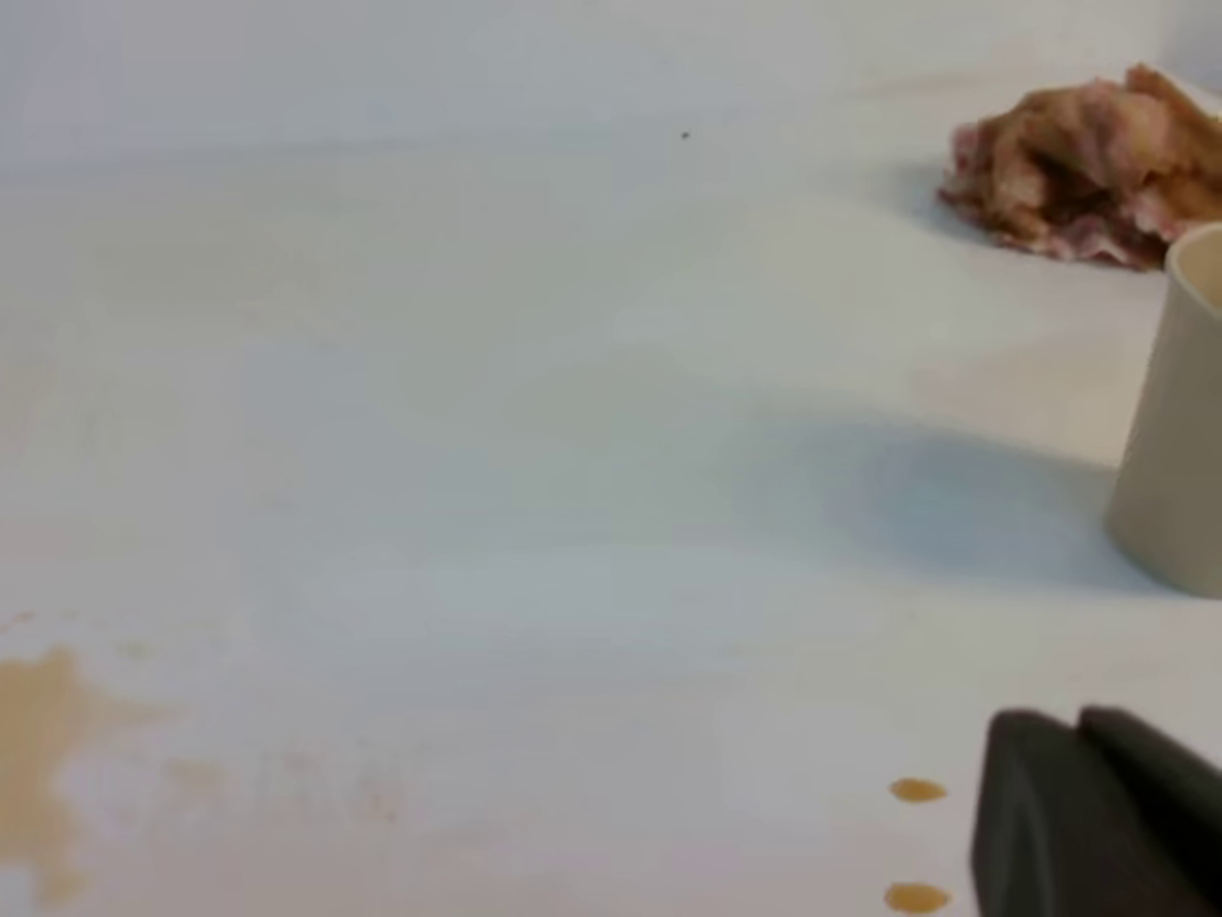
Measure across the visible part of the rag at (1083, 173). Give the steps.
Real size ≈ 7.5 cm
Endpoints: (1072, 259), (1097, 79)
Apparent size = √((1097 − 1072)² + (259 − 79)²) = 182 px
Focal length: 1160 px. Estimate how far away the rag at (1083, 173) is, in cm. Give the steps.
Depth = focal length × real size ÷ apparent size = 1160 × 7.5 ÷ 182 = 47.8 cm
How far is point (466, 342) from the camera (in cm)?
43.9
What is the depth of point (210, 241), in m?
0.483
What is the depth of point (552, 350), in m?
0.437
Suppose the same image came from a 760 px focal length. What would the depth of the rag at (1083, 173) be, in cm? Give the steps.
Depth = focal length × real size ÷ apparent size = 760 × 7.5 ÷ 182 = 31.3 cm
